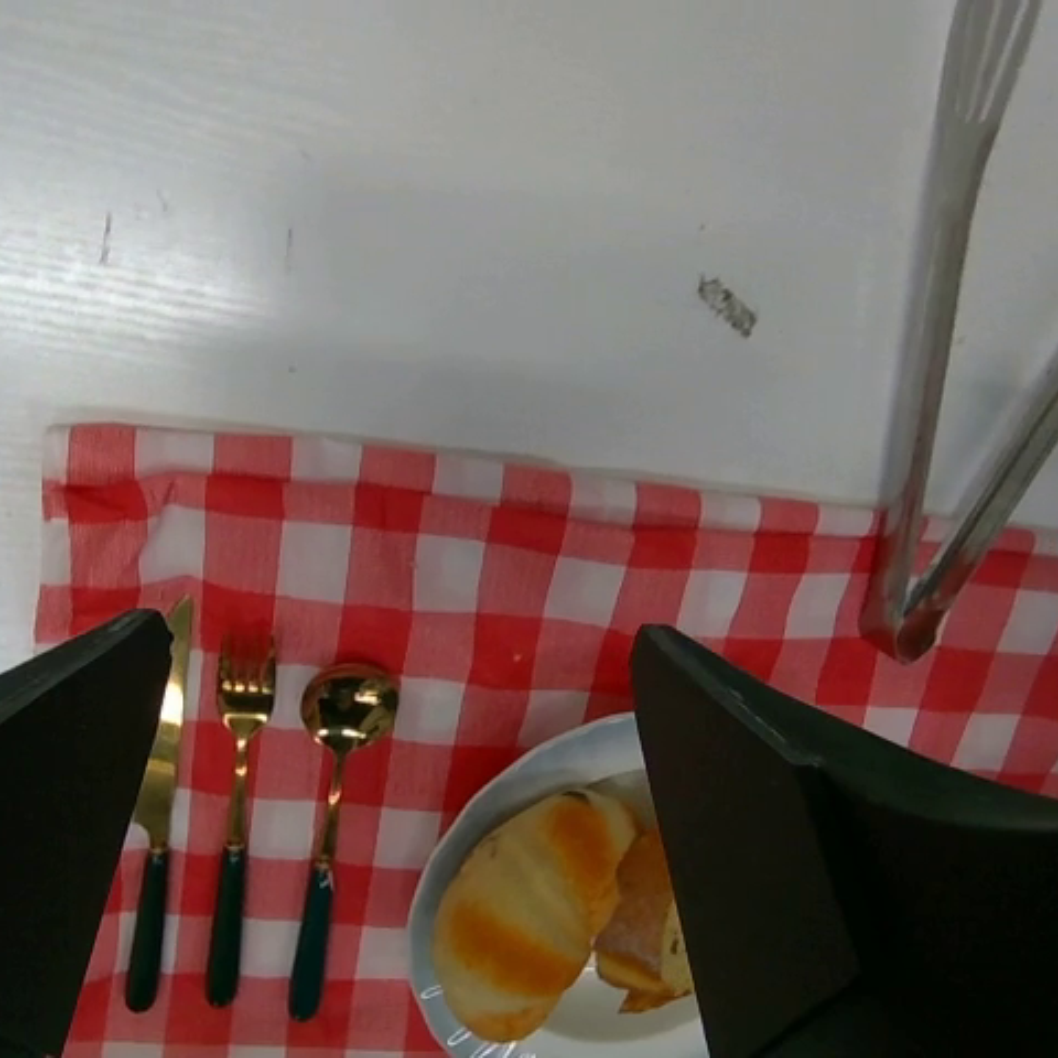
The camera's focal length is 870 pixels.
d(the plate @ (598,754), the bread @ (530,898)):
6.7 centimeters
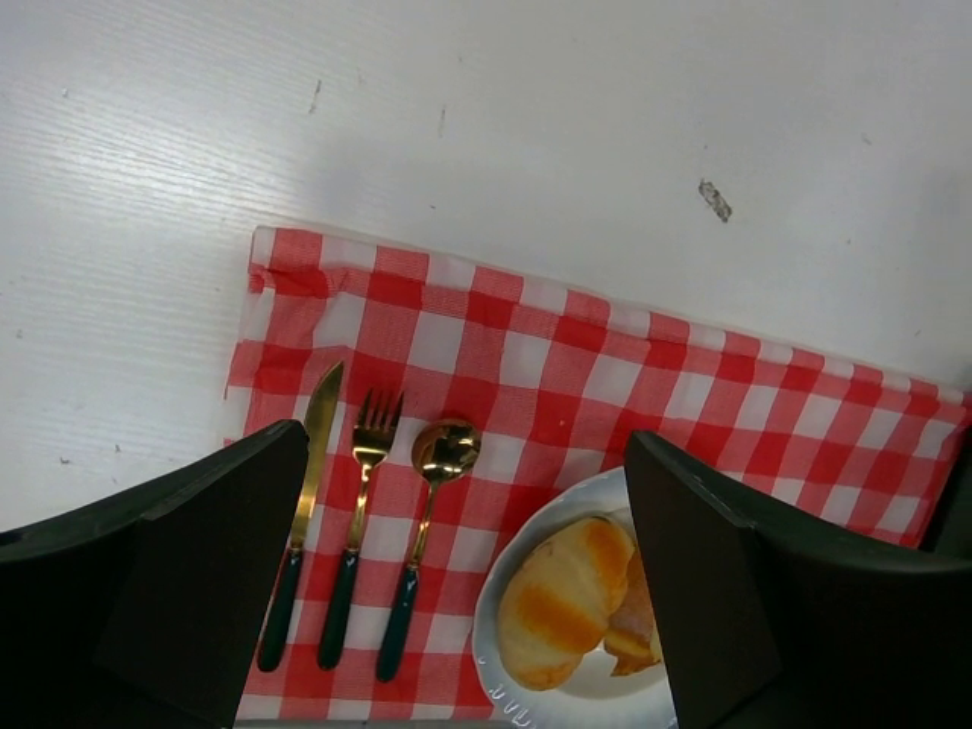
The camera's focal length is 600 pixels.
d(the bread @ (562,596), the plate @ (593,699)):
14.5 centimeters
